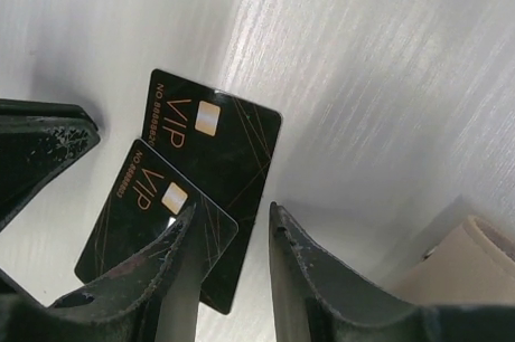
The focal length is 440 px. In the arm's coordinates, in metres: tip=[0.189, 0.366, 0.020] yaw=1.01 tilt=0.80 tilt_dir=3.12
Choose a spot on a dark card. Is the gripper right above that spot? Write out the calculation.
Dark card: at (218, 138)
Where the gripper would land: (246, 208)
Error right in the image ≈ -0.010 m
Error up in the image ≈ 0.024 m
Image right, in the arm's axes = (cos(yaw), sin(yaw)) = (cos(1.01), sin(1.01)) = (0.532, 0.847)
Image up, in the arm's axes = (-sin(yaw), cos(yaw)) = (-0.847, 0.532)
Move = error right * image right + error up * image up = -0.010 * (0.532, 0.847) + 0.024 * (-0.847, 0.532) = (-0.026, 0.004) m
New position = tip + move = (0.189, 0.366) + (-0.026, 0.004) = (0.163, 0.370) m
Length of the move = sqrt((-0.026)^2 + 0.004^2) = 0.026 m
Lined up (within 0.02 m)? 0.026 >= 0.02, so no
